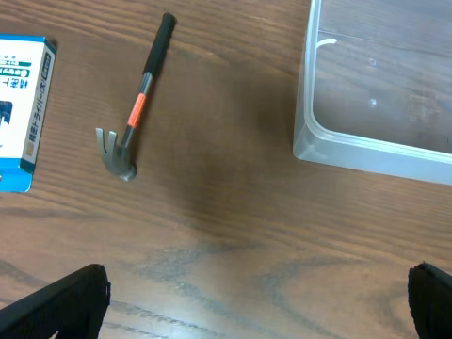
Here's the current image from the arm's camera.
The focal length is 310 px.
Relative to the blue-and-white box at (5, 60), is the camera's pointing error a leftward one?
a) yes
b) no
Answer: b) no
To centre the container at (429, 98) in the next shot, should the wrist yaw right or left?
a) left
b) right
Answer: b) right
